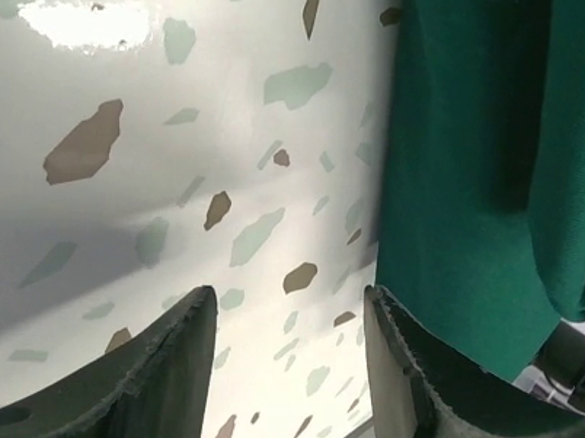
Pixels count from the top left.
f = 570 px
Guess how far point column 211, row 255 is from the lens. about 17.5 cm
I need to know: is point column 178, row 237 over 7 cm from the camera? yes
Distance of point column 322, row 396 from the lens? about 30.2 cm
What's the distance to point column 121, row 51 from the camera position? about 11.9 cm
Which is nearer to us in this shot, point column 381, row 143 or point column 201, row 243? point column 201, row 243
Measure how far point column 322, row 396 and point column 381, row 143 are from each other. about 15.4 cm
